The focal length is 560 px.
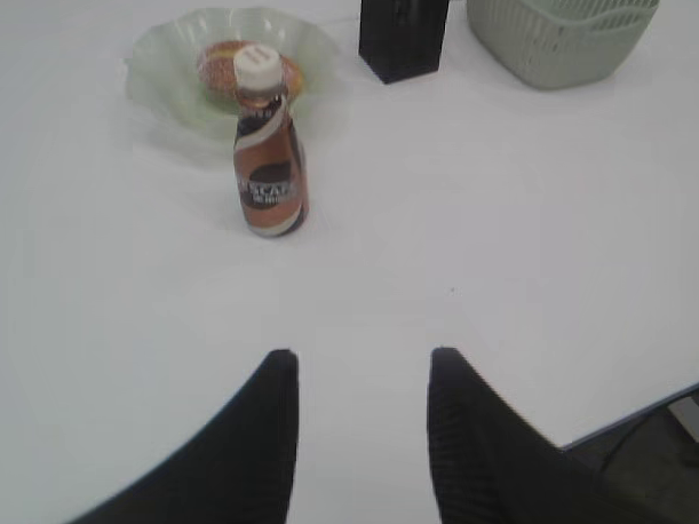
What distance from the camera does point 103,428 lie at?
387mm

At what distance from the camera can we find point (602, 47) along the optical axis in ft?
1.941

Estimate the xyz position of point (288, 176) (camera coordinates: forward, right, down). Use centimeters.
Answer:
(43.9, -4.8, -6.7)

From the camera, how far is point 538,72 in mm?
617

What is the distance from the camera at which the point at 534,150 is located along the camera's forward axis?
570mm

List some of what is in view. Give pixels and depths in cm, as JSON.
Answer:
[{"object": "coffee", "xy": [268, 158], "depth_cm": 42.1}]

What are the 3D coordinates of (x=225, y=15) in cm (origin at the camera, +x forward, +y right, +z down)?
(62.8, -13.9, -27.7)

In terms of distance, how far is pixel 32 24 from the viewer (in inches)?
27.32

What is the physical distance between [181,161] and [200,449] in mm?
504

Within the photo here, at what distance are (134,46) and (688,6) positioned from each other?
72.0 centimetres

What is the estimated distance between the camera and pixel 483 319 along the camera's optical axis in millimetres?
445

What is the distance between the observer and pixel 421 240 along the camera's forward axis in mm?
493

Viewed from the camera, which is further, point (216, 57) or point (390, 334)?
point (216, 57)

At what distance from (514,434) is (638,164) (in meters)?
0.556

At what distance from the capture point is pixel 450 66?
662 millimetres

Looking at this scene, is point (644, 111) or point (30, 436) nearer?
point (30, 436)

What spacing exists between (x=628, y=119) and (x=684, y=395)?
318mm

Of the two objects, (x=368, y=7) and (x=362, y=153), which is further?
(x=368, y=7)
